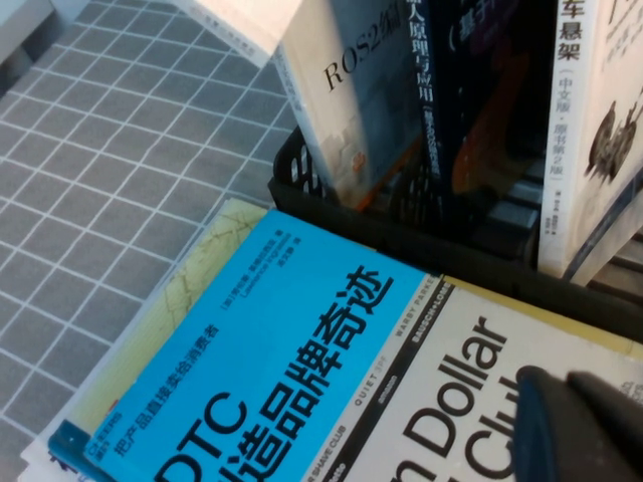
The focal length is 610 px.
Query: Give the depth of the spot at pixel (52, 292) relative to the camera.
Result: 49 centimeters
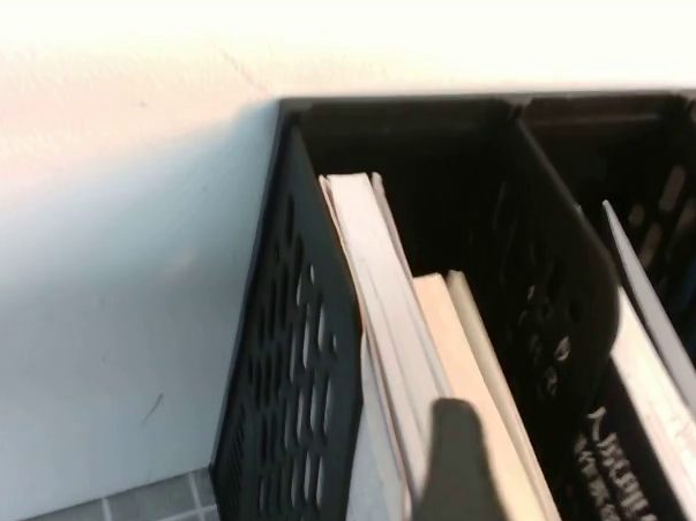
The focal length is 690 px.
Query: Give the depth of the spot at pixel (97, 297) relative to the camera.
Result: 28 centimeters
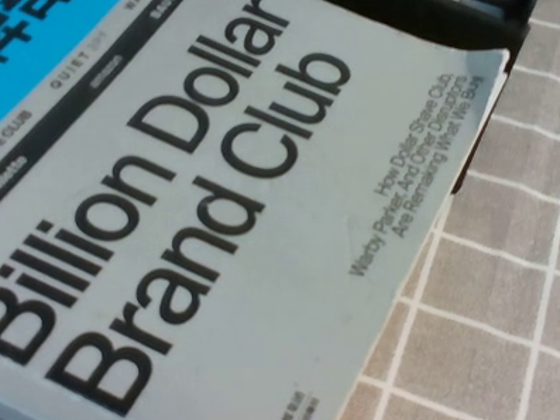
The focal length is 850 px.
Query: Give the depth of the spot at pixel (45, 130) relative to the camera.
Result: 26 centimeters
